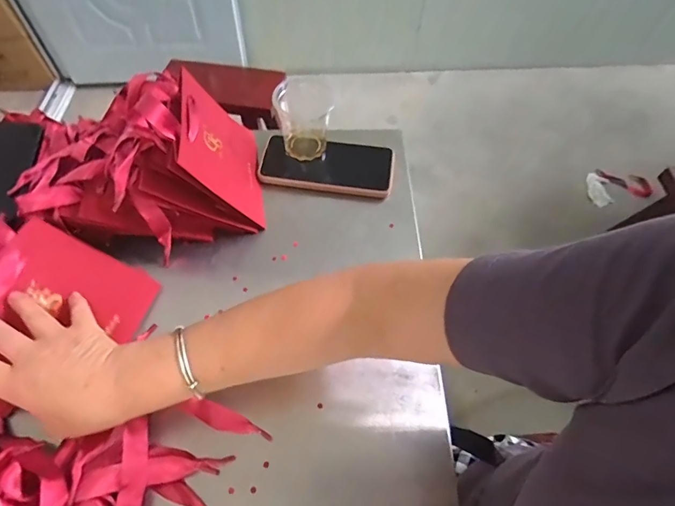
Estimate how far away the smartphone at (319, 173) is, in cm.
51.2
